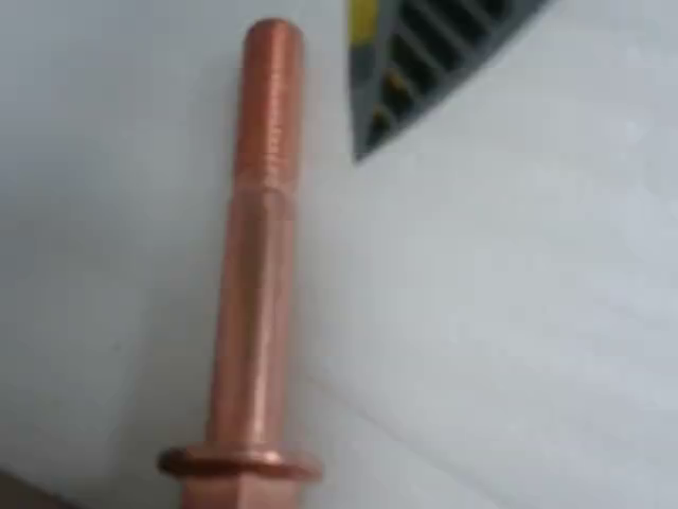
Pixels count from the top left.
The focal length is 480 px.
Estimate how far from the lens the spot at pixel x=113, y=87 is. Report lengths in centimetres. It's roughly 12.6 cm from the lens.
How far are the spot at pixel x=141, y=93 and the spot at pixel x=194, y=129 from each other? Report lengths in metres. It's about 0.016 m.
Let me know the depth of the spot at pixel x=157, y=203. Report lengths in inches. Maybe 5.2 in.
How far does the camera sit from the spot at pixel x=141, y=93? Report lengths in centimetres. 12.6 cm from the camera.
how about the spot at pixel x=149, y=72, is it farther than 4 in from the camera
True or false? true
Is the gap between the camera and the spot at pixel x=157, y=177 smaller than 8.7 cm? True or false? false
